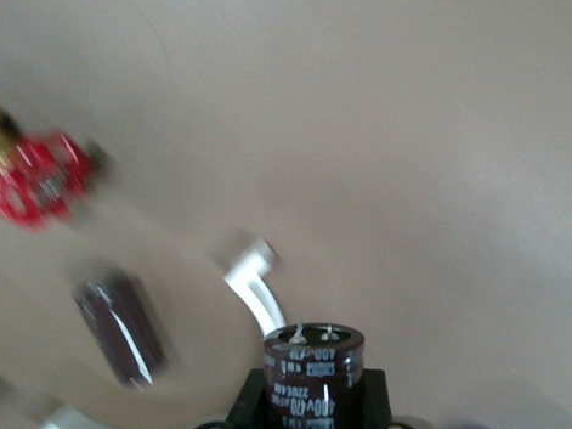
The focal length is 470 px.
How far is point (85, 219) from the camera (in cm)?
27.4
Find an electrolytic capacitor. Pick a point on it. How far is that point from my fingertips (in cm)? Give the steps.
Where the fingertips would meet: at (315, 412), depth ≈ 16.4 cm
Electrolytic capacitor: at (315, 406), depth ≈ 12.9 cm
Forward = object depth - fingertip depth = 12.9 - 16.4 = -3.5 cm
Right of the fingertips ≈ 0.2 cm
Down from the fingertips ≈ -1.5 cm
Distance = √(forward² + right² + down²) = √((-3.5)² + 0.2² + (-1.5)²) = 3.8 cm
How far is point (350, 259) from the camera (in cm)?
29.3
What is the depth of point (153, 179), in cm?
26.9
